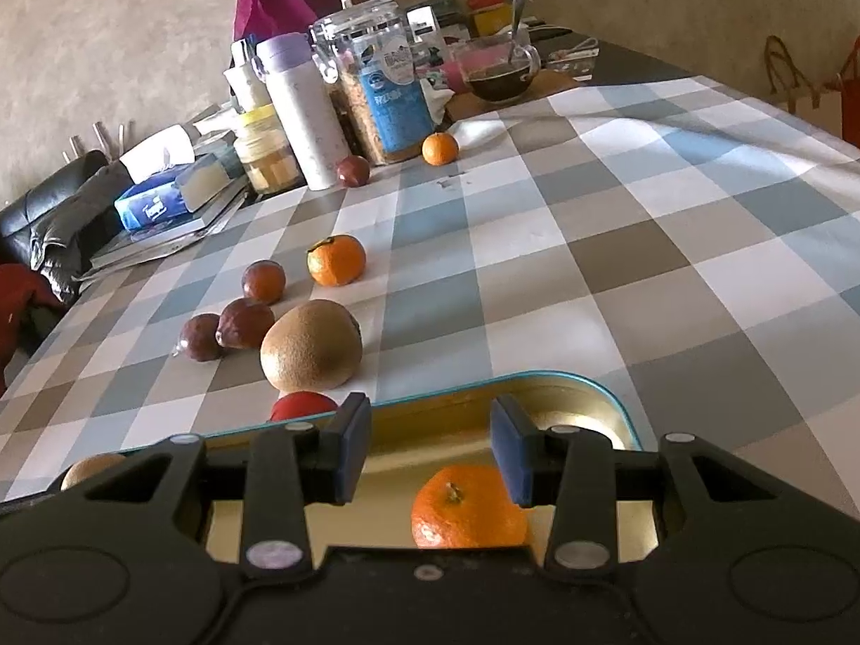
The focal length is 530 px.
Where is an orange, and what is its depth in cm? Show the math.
Location: (338, 261)
Endpoints: (308, 270), (364, 251)
Size in the image = sqrt((364 - 308)**2 + (270 - 251)**2) = 59 px
Physical size ~ 4.4 cm
Distance = focal length * physical size / size in the image = 530 * 4.4 / 59 = 39.5 cm
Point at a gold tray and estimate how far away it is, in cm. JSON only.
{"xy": [419, 435], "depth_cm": 22.1}
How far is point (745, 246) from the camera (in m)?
0.277
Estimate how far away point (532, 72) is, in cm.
57.6
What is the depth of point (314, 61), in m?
0.562
